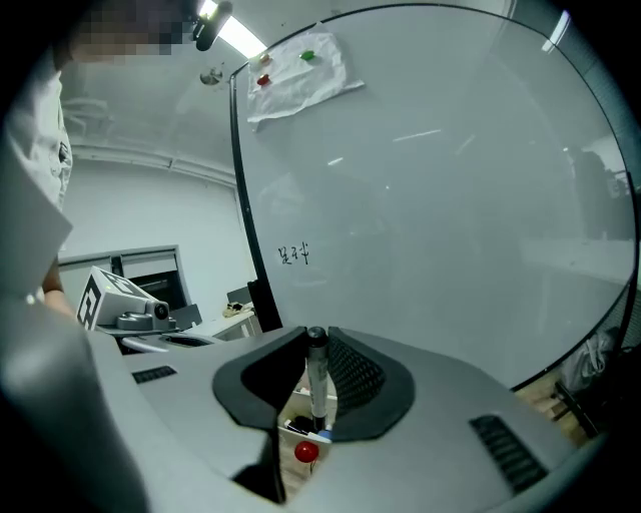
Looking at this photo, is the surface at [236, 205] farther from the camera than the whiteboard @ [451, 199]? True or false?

true

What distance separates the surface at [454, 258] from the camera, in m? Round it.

The surface at [454, 258] sits about 0.14m away.

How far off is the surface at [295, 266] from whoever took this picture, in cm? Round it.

The depth is 21cm.

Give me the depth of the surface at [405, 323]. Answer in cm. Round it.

I'd say 16cm.

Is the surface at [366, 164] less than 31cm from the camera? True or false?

true

